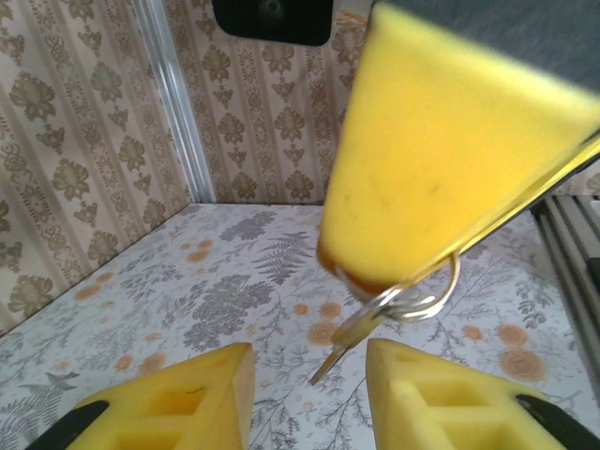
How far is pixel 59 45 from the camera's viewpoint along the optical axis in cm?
58.7

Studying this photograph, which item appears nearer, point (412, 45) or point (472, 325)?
point (412, 45)

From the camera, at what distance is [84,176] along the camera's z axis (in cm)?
63.6

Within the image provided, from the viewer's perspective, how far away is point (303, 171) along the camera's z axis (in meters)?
0.795

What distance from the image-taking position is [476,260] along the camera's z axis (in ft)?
1.672

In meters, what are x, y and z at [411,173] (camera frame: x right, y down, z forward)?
(0.015, -0.007, 0.052)

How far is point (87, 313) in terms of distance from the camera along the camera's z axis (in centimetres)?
53.2

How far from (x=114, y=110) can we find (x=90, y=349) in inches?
17.64

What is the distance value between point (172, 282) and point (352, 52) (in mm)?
501

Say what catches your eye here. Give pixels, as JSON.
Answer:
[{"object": "key ring", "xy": [412, 300]}]

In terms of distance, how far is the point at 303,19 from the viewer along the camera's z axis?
0.397ft

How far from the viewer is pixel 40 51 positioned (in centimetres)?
56.2

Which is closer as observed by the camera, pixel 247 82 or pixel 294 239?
pixel 294 239

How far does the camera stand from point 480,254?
51.9 cm

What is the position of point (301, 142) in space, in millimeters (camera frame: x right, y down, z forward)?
(-4, -175, 765)

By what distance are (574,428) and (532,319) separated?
0.409 m

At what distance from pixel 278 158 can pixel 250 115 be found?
0.109 metres

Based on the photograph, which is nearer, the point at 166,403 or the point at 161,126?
the point at 166,403
